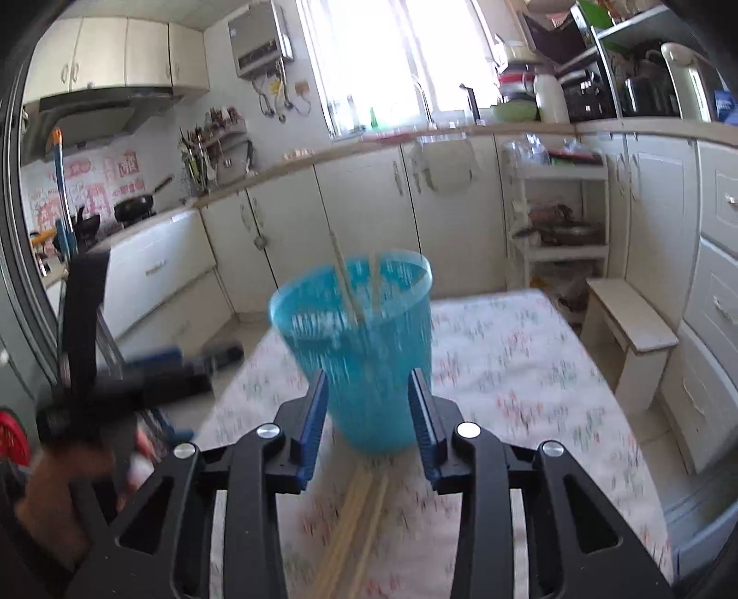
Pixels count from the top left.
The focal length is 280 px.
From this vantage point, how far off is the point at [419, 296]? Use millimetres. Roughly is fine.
Roughly 186mm

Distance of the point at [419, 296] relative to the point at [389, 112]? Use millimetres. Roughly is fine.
Roughly 1633mm

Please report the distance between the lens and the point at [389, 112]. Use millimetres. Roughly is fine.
Roughly 1362mm

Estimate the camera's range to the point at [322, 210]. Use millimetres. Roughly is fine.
Roughly 1153mm

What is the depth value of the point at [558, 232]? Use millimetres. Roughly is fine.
Roughly 751mm

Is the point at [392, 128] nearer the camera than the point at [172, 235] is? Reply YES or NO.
NO

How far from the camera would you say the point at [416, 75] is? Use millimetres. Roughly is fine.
Roughly 1214mm

